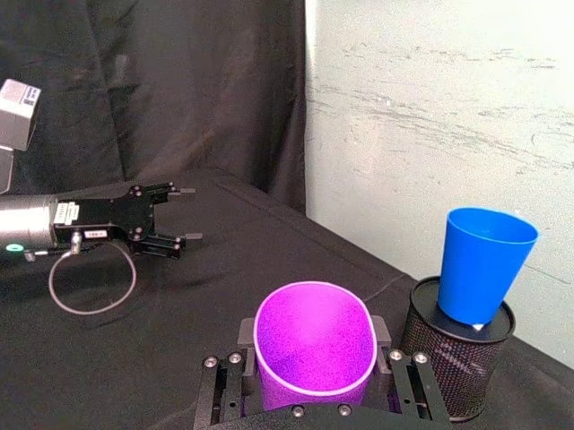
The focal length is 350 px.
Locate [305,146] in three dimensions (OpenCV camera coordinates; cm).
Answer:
(5.7, -20.8, 106.4)

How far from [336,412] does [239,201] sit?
632 mm

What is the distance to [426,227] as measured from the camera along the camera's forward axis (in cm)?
78.2

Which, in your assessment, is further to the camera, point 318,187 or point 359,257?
point 318,187

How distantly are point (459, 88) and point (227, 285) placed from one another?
0.547m

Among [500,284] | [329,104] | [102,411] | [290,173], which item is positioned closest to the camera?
[500,284]

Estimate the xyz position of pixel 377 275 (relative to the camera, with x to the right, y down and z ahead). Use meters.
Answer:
(0.130, 0.086, 0.507)

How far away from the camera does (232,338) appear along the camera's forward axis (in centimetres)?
39.1

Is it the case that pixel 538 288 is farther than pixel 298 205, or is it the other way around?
pixel 298 205

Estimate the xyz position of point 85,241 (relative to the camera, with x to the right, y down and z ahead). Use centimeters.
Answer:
(-21.8, 2.8, 38.1)

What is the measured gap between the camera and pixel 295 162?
1.003 m

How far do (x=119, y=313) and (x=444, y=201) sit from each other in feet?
2.067

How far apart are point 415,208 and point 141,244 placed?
24.14 inches

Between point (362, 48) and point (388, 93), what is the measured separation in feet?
0.420

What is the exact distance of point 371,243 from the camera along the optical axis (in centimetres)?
93.6

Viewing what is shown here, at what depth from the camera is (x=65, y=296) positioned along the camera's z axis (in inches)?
17.29

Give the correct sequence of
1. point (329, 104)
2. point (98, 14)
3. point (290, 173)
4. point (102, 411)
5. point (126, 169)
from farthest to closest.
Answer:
point (290, 173)
point (329, 104)
point (126, 169)
point (98, 14)
point (102, 411)

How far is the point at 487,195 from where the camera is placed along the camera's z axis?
654 millimetres

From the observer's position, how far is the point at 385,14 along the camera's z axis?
29.11 inches

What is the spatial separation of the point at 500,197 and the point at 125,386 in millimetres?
649

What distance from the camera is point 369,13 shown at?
0.768 m

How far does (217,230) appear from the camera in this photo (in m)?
0.611
